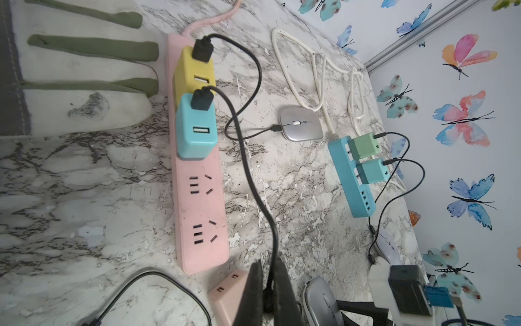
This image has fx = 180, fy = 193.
> Would choosing the silver wireless mouse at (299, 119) be an error if the request was for whichever of the silver wireless mouse and the teal charger at (196, 122) is further right in the image? Answer in JSON.
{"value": "no"}
> Is it wrong to say the yellow charger at (194, 75) isn't to the right of the silver wireless mouse? Answer in JSON.
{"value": "no"}
> Does the yellow charger at (194, 75) fail to be farther from the lens than the silver wireless mouse? Answer in JSON.
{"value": "yes"}
> Which of the silver wireless mouse or the teal charger at (196, 122) could a straight wire from the camera reach only using the longer length? Answer in JSON.
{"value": "the silver wireless mouse"}
> Treating the picture as a map oriented with north at the top, which is further south: the pink power strip or the yellow charger at (194, 75)? Answer in JSON.
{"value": "the pink power strip"}
